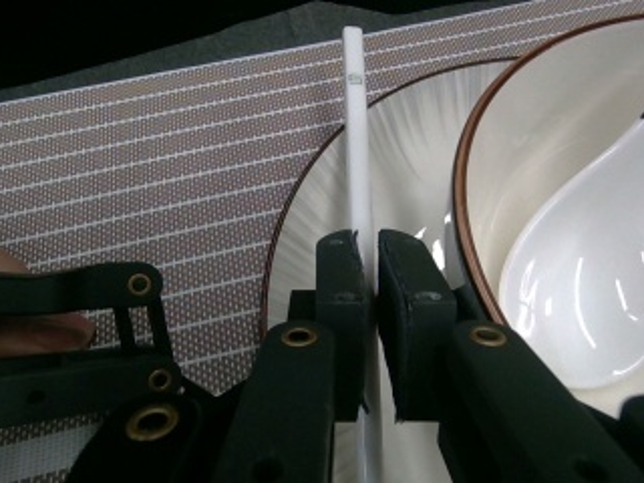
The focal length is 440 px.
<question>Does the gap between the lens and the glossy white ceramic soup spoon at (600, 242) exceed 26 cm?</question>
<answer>no</answer>
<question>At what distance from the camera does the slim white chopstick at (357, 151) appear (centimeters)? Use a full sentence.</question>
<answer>Measured from the camera, the slim white chopstick at (357, 151) is 11.8 cm away.</answer>
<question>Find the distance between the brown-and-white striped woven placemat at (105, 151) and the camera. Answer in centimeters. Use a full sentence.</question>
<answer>Seen from the camera, the brown-and-white striped woven placemat at (105, 151) lies at a depth of 19.2 cm.</answer>
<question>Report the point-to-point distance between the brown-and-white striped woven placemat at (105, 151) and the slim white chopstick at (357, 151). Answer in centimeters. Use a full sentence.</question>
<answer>The straight-line distance between the brown-and-white striped woven placemat at (105, 151) and the slim white chopstick at (357, 151) is 12.8 cm.</answer>
